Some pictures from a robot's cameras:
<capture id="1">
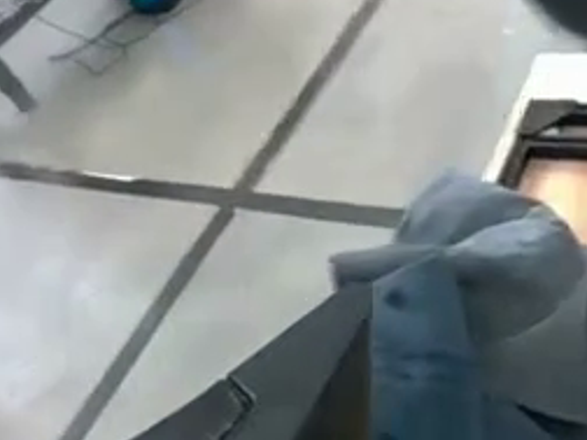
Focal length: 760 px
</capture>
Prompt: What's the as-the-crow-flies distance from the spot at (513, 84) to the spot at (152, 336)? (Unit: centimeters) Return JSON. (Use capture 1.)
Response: {"value_cm": 129}

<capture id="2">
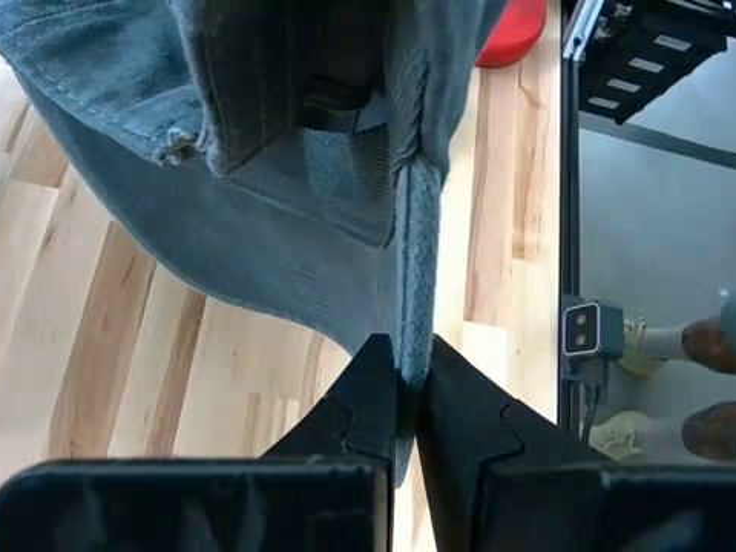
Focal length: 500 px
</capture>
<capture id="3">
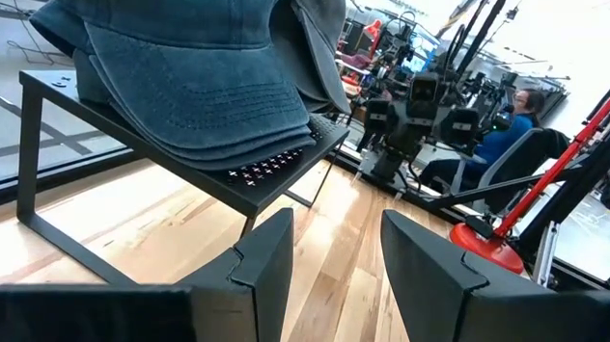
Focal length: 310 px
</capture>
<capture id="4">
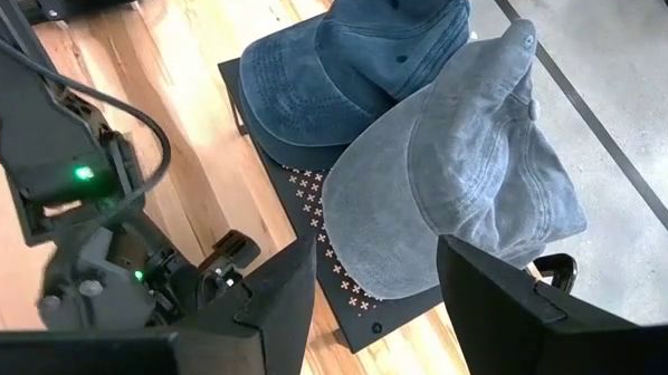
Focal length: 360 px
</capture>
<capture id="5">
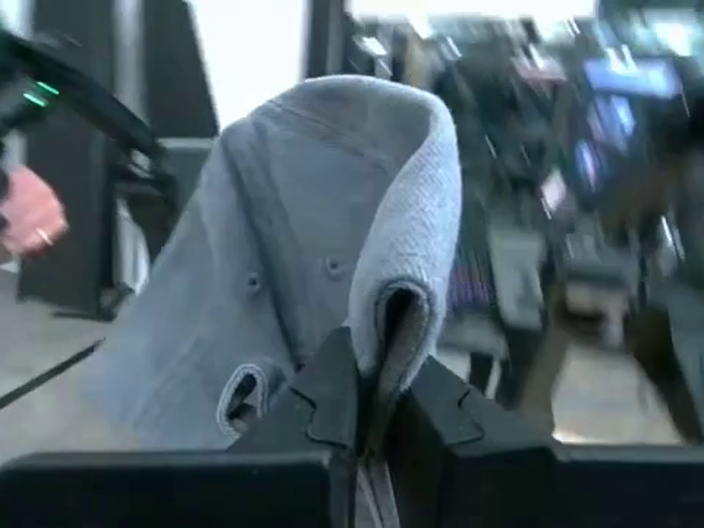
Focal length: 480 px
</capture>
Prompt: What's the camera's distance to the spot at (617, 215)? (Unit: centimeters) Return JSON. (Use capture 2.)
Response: {"value_cm": 165}

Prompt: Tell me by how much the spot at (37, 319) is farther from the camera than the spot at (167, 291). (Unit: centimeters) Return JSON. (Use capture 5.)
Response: {"value_cm": 255}

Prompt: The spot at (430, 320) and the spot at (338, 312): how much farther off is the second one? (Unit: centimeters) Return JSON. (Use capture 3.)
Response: {"value_cm": 29}

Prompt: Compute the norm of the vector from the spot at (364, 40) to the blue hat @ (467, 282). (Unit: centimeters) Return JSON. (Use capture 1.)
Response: {"value_cm": 249}

